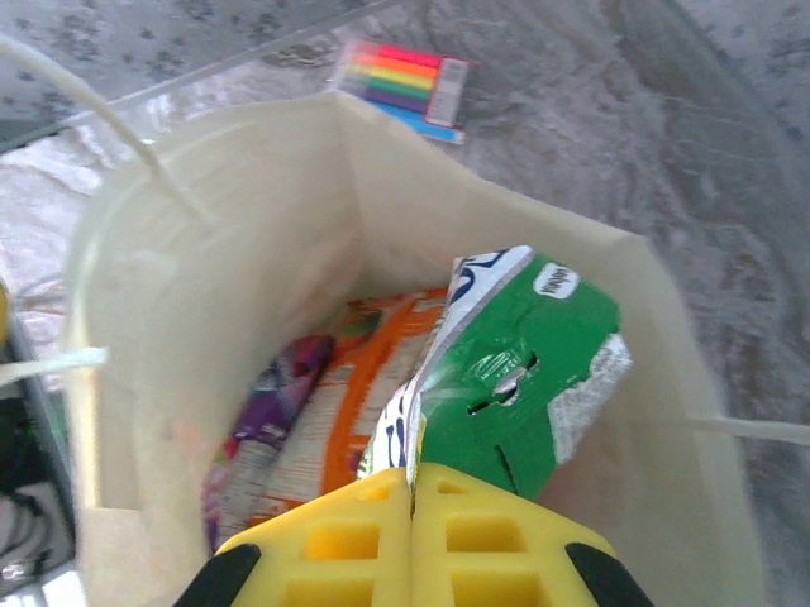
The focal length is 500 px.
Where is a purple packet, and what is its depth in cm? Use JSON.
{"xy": [285, 385], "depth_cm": 27.7}
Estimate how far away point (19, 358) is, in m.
0.390
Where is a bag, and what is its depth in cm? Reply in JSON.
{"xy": [266, 214], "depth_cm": 21.7}
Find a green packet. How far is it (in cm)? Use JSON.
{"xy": [527, 354], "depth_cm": 10.8}
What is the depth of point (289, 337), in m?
0.306
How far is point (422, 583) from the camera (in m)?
0.056
